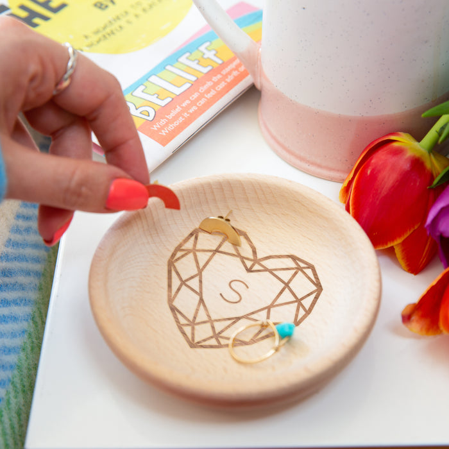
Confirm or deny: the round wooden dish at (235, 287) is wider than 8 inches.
no
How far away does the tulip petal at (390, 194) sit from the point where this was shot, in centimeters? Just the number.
30.5
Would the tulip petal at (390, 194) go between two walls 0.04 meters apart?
yes
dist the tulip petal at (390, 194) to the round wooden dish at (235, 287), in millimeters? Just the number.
70
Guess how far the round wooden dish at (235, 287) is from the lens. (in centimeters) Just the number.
31.1
